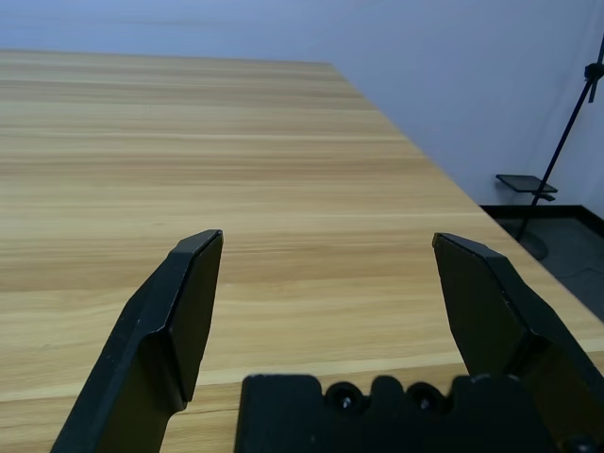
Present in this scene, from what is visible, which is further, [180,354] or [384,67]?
[384,67]

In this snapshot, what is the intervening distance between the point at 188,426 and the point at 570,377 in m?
0.164

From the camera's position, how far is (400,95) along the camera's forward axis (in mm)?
1239

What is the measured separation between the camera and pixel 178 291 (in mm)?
89

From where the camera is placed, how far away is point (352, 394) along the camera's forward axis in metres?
0.062

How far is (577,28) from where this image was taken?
1.256m

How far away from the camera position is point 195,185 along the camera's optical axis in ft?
1.301

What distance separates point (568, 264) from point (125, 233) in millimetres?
1764

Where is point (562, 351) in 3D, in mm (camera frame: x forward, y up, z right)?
(73, -25, 53)

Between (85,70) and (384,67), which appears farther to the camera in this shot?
(384,67)

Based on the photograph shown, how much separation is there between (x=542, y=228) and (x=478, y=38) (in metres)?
0.996

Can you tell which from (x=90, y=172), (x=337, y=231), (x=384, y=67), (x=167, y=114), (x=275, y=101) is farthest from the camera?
(x=384, y=67)

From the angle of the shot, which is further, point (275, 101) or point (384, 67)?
point (384, 67)

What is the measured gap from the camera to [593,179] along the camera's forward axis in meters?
1.620

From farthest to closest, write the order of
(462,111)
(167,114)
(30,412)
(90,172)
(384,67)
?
(462,111), (384,67), (167,114), (90,172), (30,412)

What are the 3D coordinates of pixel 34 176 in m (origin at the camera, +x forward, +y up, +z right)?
(0.407, 0.055, -0.289)

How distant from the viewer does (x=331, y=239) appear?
318 millimetres

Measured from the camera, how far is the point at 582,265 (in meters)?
1.520

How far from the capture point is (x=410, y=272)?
28.2 cm

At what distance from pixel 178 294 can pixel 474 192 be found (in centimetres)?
165.4

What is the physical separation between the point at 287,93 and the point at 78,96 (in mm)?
378

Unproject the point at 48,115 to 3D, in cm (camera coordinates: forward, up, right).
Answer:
(58.1, 17.4, -39.1)

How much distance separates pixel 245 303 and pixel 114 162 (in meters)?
0.296
